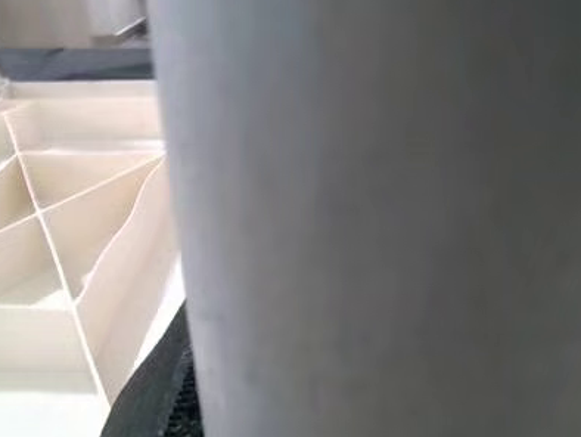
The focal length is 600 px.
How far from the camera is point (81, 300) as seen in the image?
26.0 centimetres

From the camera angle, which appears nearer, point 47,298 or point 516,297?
point 516,297

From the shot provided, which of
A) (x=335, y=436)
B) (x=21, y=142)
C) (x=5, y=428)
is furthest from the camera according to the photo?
(x=21, y=142)

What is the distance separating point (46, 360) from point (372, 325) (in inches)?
9.18

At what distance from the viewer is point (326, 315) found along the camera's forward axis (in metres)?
0.05

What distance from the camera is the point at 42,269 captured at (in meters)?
0.30

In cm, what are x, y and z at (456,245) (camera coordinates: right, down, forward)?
(1.3, 0.2, 4.5)

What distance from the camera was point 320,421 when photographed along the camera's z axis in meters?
0.06

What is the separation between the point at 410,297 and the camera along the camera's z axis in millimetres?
48

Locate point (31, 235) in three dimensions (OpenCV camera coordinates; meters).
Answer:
(-0.128, 0.008, 0.304)

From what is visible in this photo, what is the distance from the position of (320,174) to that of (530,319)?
2.1cm

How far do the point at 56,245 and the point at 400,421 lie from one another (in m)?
0.28

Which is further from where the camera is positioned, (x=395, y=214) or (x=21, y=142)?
(x=21, y=142)

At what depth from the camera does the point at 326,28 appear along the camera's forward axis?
0.04 m

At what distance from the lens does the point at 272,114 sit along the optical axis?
0.04 m

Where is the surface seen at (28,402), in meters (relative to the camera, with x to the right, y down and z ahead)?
(-0.102, 0.071, 0.241)

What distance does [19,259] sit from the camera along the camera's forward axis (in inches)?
11.56

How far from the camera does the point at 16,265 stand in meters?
0.29

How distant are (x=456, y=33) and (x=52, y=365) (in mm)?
249

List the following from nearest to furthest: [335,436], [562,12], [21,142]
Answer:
[562,12] → [335,436] → [21,142]

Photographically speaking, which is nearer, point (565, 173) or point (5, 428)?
point (565, 173)
